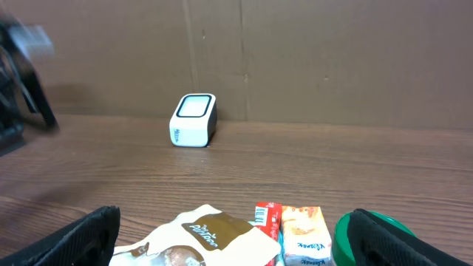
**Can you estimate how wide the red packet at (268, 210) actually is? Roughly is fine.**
Approximately 0.03 m

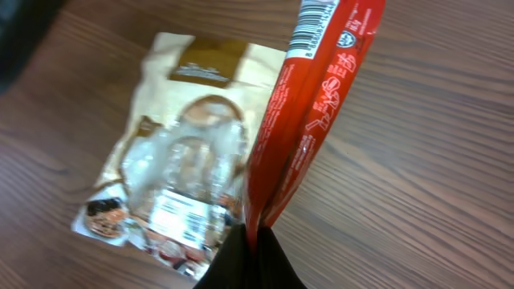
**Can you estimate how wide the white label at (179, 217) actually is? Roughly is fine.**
Approximately 0.05 m

